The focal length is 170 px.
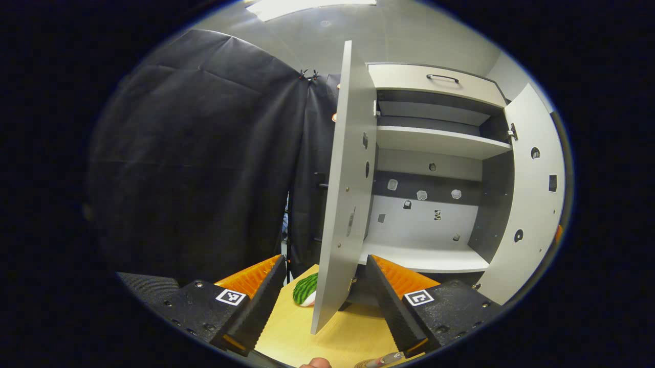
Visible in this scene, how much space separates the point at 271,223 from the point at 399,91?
831 millimetres

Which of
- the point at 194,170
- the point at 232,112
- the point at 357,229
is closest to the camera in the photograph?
the point at 357,229

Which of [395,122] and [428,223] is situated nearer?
[428,223]

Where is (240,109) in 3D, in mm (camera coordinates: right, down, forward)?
(-347, -347, 519)

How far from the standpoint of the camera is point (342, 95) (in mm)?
205

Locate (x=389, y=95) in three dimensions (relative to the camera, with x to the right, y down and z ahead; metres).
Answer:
(0.214, -0.357, 0.459)

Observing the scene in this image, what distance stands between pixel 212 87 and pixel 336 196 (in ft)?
2.046

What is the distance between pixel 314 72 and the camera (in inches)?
37.12

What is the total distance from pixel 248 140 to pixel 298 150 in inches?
13.80

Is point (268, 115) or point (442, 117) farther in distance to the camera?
point (268, 115)

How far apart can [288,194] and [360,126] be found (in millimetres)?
717

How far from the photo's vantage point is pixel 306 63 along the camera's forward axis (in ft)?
3.282

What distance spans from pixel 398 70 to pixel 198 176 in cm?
78.6

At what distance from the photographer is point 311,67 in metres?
0.980

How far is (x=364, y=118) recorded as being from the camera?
11.67 inches

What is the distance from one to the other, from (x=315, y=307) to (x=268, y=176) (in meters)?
0.638

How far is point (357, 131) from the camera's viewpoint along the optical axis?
0.255m

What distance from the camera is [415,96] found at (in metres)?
0.422

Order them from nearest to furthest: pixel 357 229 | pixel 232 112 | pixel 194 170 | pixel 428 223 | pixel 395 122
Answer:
pixel 357 229, pixel 194 170, pixel 232 112, pixel 428 223, pixel 395 122

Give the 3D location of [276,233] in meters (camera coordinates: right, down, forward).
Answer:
(-0.269, 0.282, 0.791)

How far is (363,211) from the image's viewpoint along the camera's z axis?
14.76 inches

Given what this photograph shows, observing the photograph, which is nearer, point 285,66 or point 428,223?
point 428,223

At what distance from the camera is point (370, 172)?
0.389m
